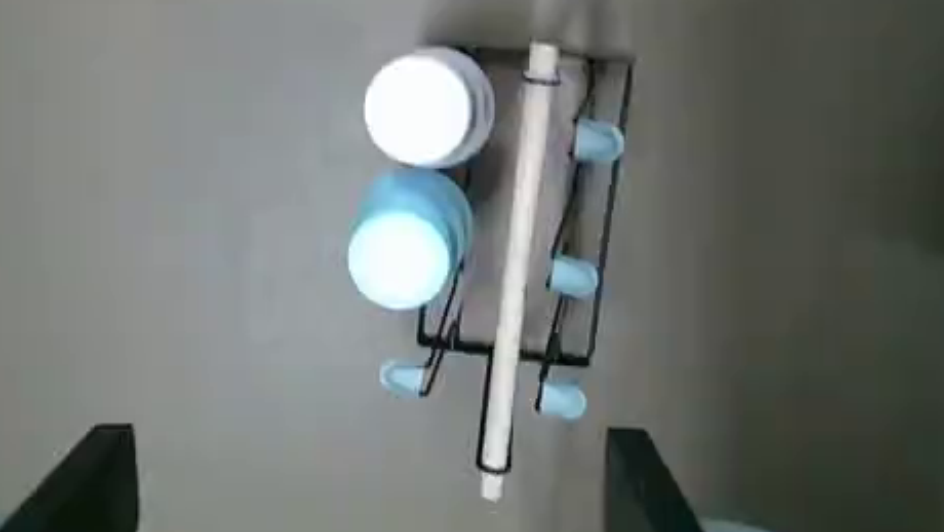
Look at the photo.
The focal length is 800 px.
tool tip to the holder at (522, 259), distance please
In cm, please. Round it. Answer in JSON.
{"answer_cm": 27}
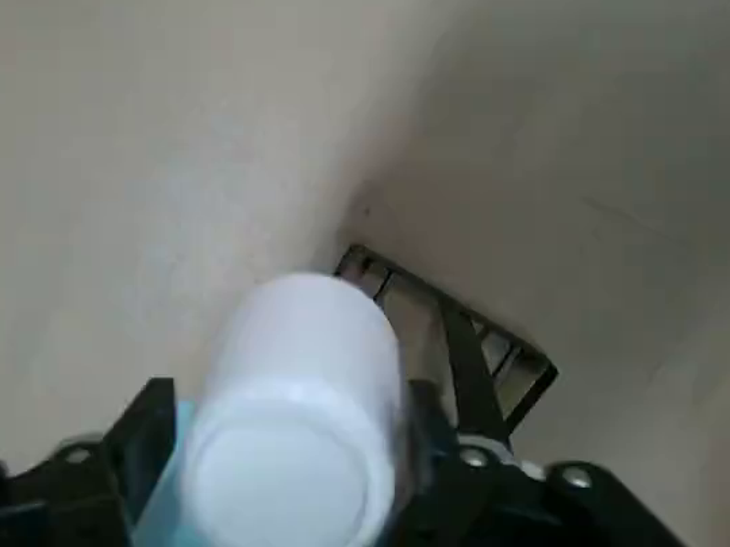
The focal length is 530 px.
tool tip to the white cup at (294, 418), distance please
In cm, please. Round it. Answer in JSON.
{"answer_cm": 3}
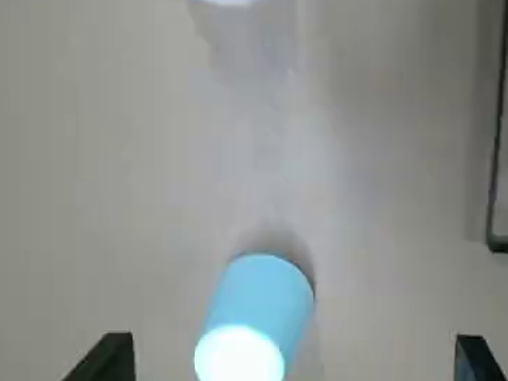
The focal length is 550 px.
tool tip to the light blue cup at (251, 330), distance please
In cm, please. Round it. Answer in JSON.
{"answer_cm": 17}
